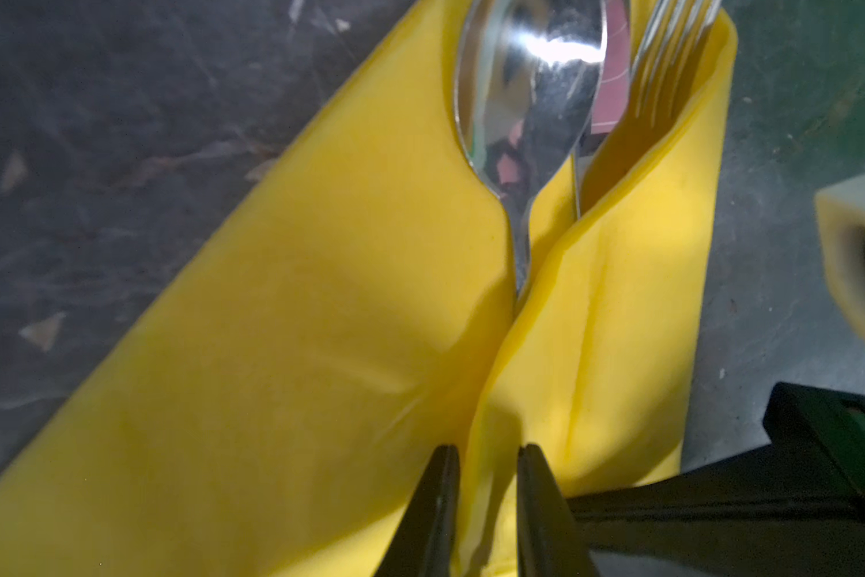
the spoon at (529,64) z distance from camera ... 0.078m
